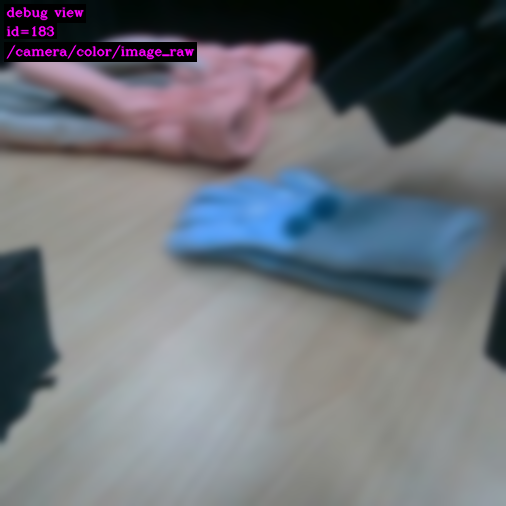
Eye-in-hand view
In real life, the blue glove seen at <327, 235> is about 0.134 m long.
